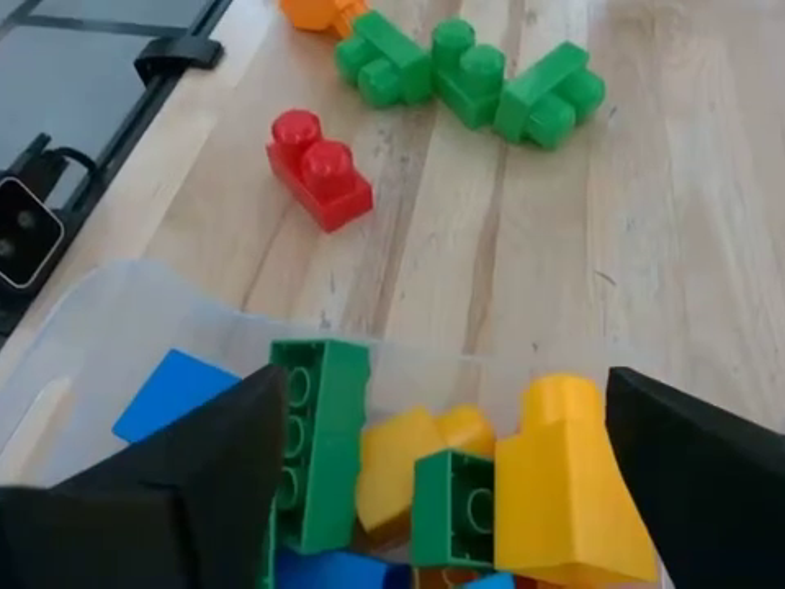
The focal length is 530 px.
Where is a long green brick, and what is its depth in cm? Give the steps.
Location: (383, 62)
Edge pixels: (351, 38), (424, 101)
Size in the image = √((424 − 351)² + (101 − 38)²) = 96 px
Actual size ≈ 6.1 cm
Distance from the camera = focal length × actual size / size in the image = 530 × 6.1 / 96 = 33.7 cm
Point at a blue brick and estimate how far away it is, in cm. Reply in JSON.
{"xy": [187, 382], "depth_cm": 20.2}
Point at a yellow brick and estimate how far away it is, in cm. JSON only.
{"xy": [571, 539], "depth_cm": 12.9}
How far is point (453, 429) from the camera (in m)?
0.193
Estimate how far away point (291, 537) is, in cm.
15.7
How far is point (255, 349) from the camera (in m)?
0.250
